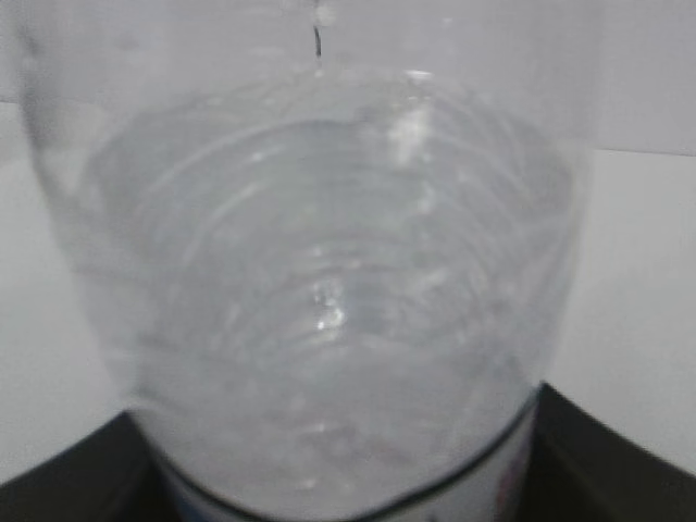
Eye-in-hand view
> In this picture, how far from the camera is pixel 371,108 (inches)? No need to be exact.
~17 inches
> I'm trying to figure out how much farther back pixel 164,41 is than pixel 502,241. Any idea (inches)? No need to be exact.
~4 inches
> Please report the distance between the lens and pixel 13,449. Give it in inches. No need to be exact.
~9 inches
> What's the spatial distance between pixel 650,233 and pixel 13,449 (inches)? No need to be exact.
~14 inches
> Tell me the distance from the viewpoint to pixel 635,195. Give it in inches. No need to be exact.
~15 inches
> Is pixel 592,57 nearer than 20 inches to the camera or not? (yes/no)
Yes
> What's the spatial distance between pixel 164,41 and pixel 371,108 (inches)? No need to be exact.
~7 inches
